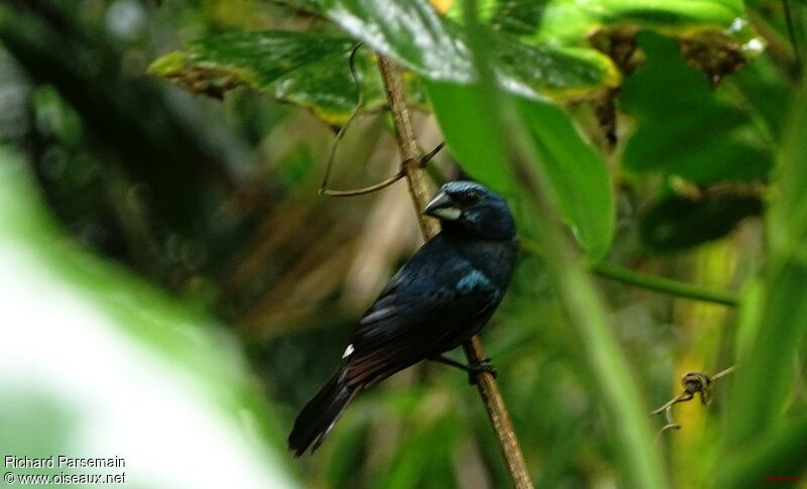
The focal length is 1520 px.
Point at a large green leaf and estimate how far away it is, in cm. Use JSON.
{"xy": [552, 149], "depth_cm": 54.9}
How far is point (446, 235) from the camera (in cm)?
74.9
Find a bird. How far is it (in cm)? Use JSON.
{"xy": [424, 304], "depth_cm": 68.7}
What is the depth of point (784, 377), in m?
0.523
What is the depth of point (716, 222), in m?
0.899
